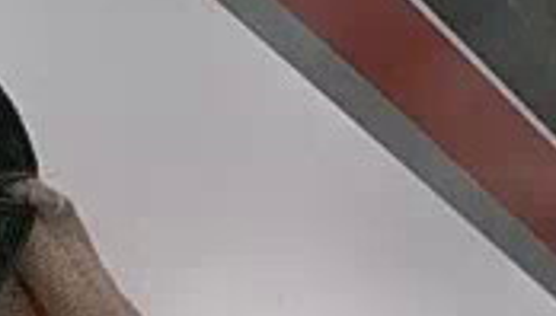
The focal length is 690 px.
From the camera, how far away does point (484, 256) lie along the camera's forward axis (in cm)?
58.0

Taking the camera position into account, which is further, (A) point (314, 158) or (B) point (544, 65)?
(B) point (544, 65)

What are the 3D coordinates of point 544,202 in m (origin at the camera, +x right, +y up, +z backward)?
(1.141, -0.194, -2.974)

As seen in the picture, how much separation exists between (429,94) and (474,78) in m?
0.529

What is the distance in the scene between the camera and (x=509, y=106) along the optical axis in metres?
3.293

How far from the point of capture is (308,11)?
7.873 ft

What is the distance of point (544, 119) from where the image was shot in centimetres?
354.4

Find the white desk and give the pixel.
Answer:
[260,225]

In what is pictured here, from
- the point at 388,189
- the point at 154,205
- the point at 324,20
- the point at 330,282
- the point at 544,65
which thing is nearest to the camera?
the point at 154,205

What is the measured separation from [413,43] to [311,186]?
253.2 centimetres

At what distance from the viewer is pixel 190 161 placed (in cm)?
39.7

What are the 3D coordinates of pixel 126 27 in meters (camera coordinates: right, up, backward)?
(-0.091, 0.078, -0.418)

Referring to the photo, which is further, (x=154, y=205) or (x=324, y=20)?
(x=324, y=20)

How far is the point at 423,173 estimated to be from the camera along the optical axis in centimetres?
236.1

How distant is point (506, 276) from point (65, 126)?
40.4 centimetres

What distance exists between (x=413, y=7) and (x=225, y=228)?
9.428ft

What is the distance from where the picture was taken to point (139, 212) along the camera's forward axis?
352 millimetres

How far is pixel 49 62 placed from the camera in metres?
0.363
